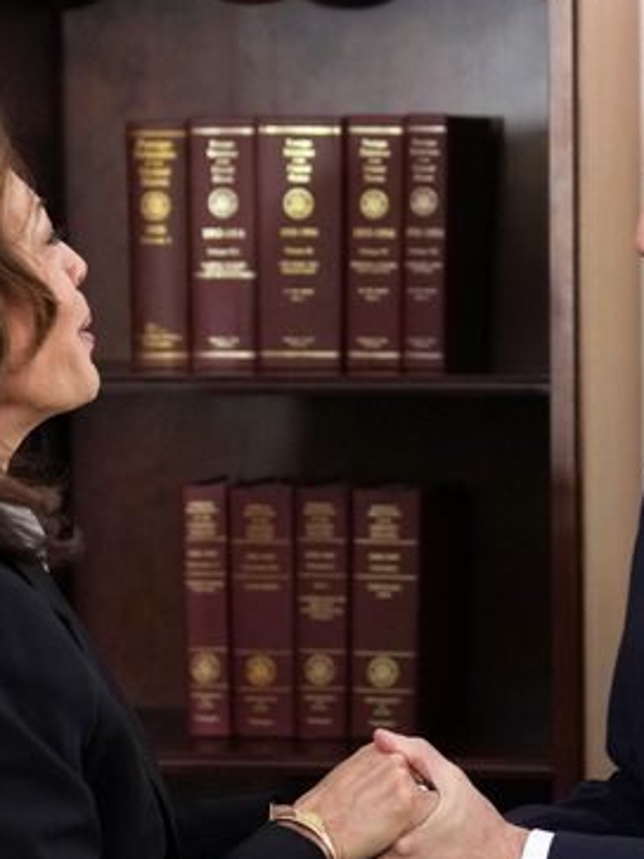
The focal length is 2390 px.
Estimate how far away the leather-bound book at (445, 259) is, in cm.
306.4
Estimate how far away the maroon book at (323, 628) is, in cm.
312.5
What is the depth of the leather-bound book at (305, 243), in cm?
307.4
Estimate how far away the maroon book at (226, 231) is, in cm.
308.8
